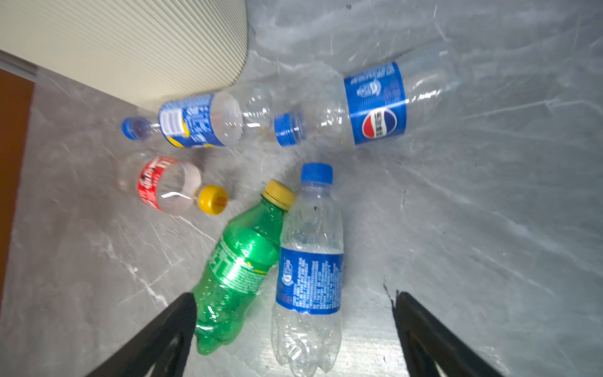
which way from the gripper is the blue-labelled bottle located at (306, 314) in the image, left or right?
A) left
B) right
B
Hey, can you tell me whether the gripper is to the left of the green-labelled bottle located at (243, 257)?
A) No
B) Yes
A
The direction from the blue-labelled bottle located at (306, 314) to the green-labelled bottle located at (243, 257) in the image: down or up?
A) up
B) down
A
